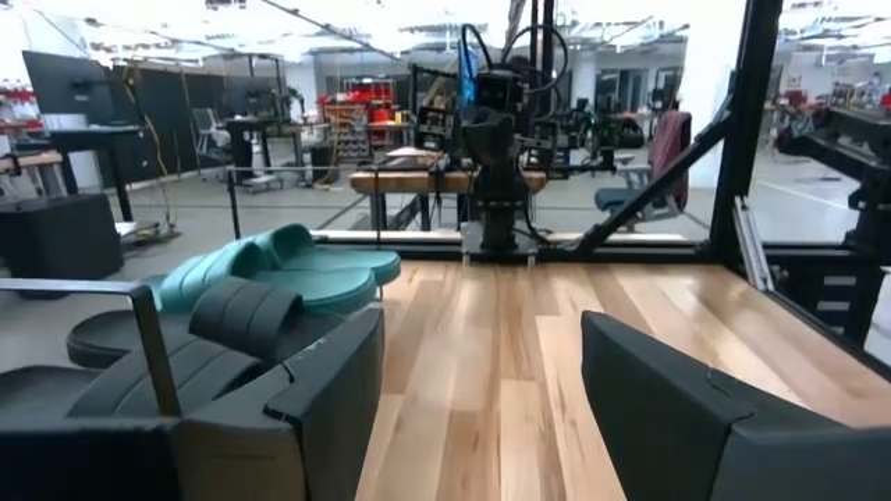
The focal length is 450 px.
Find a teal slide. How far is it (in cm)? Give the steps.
Position in the image: (293, 252)
Endpoints: (253, 241), (399, 263)
Size in pixels = √((399 - 253)² + (263 - 241)²) = 148 px
Actual size ≈ 16.9 cm
Depth = focal length · actual size / size in pixels = 450 · 16.9 / 148 = 51.4 cm
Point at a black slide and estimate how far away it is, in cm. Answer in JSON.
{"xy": [248, 315], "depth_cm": 35.6}
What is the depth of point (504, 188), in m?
0.719
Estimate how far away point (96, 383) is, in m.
0.252
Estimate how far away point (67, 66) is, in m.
3.377
